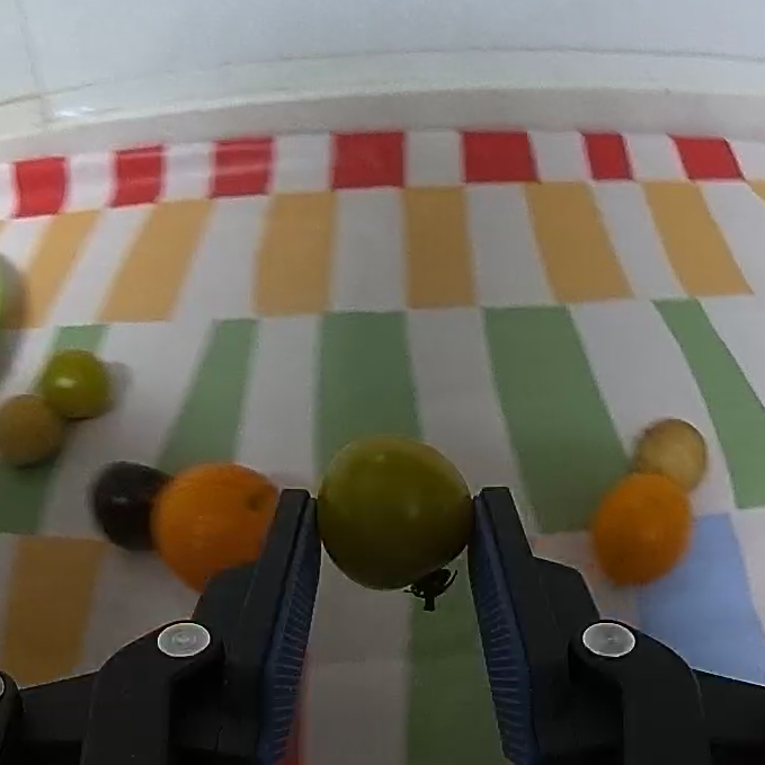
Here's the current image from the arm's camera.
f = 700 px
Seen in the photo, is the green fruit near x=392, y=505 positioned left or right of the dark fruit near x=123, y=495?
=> right
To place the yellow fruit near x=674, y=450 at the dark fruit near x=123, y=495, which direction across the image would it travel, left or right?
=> left
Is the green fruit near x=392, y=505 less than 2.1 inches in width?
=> yep
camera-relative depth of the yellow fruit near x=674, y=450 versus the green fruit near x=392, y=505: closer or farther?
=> farther
